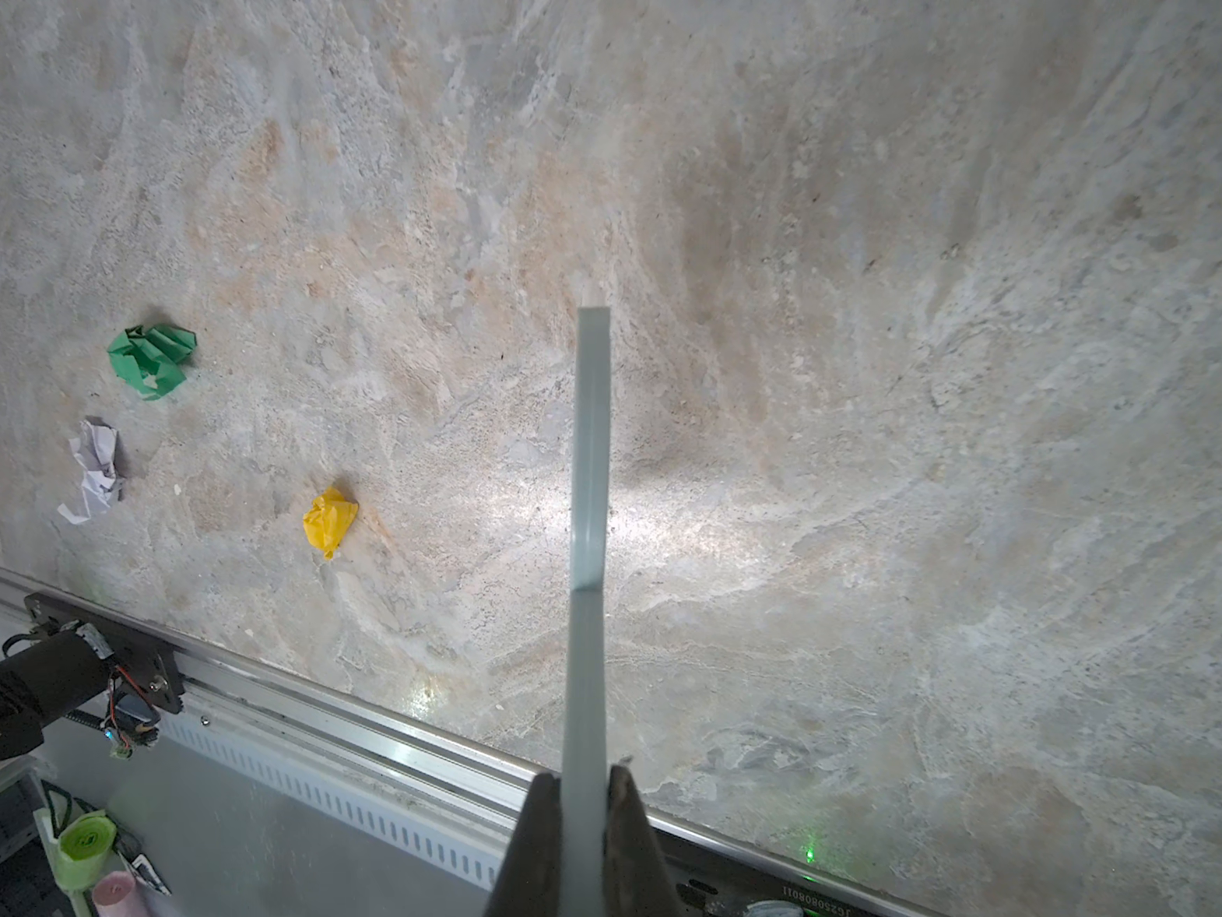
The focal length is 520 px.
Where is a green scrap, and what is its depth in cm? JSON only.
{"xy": [145, 355], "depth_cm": 31.0}
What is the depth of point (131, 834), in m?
0.650
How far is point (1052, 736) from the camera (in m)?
0.207
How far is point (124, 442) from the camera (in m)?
0.378
